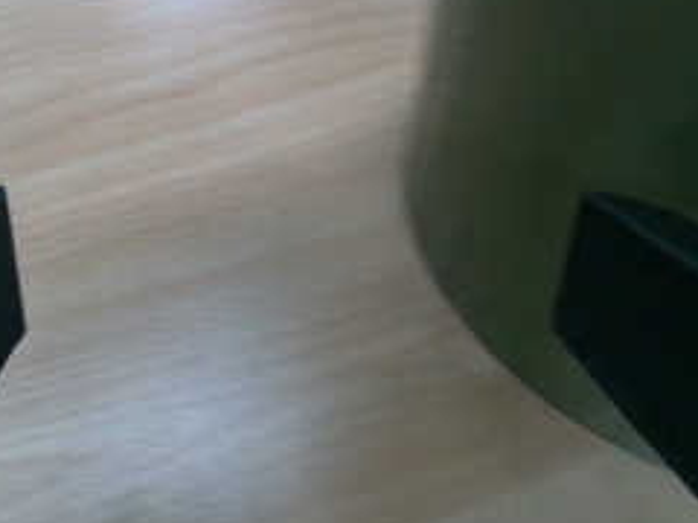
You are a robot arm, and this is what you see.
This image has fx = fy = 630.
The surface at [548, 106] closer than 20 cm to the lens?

Yes

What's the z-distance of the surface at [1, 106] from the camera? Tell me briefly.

Estimated at 18.7 cm.

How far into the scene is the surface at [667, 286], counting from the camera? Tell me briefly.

Its depth is about 8.4 cm.

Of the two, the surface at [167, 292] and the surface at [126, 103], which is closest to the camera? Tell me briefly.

Pretty sure it's the surface at [167, 292].

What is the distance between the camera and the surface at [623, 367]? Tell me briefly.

Roughly 9.1 cm from the viewpoint.

